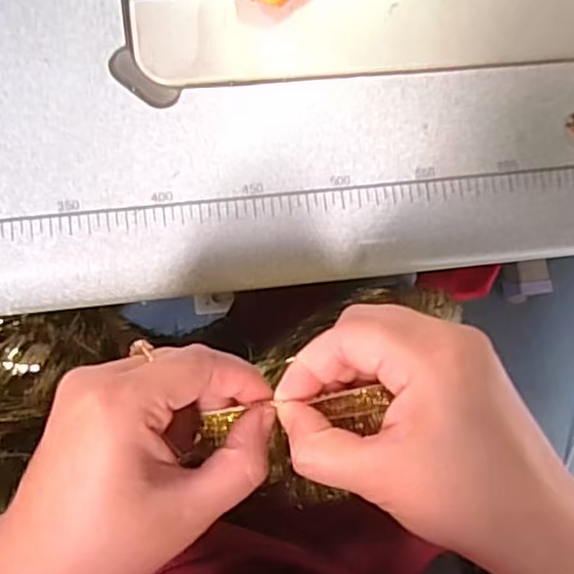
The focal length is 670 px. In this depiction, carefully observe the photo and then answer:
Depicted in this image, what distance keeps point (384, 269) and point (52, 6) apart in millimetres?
242

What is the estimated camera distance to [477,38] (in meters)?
0.41

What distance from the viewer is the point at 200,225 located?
14.58 inches

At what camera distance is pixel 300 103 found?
389 mm

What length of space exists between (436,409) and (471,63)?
255 mm

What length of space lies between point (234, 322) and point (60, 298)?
22.3cm

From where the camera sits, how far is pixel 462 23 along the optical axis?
1.351 feet

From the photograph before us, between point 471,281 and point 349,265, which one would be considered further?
point 471,281

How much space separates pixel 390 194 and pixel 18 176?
208 mm

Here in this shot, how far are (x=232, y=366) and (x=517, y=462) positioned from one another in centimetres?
11.1

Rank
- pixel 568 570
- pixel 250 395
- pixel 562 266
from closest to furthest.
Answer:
pixel 568 570, pixel 250 395, pixel 562 266

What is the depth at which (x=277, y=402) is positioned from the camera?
27.4 cm

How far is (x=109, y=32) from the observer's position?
37.7 centimetres

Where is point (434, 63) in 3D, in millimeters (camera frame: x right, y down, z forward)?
(89, -134, 404)

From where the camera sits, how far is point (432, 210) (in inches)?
15.36

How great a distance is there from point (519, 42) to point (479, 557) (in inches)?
12.26

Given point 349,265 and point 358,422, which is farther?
point 349,265

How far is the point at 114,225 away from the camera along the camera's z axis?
0.36m

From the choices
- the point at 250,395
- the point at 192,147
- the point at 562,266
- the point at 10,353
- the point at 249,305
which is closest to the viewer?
the point at 250,395

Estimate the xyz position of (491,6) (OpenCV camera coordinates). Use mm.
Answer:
(126, -173, 416)

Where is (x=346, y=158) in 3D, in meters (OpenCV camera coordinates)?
(0.034, -0.074, 0.387)

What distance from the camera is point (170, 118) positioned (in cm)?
37.6
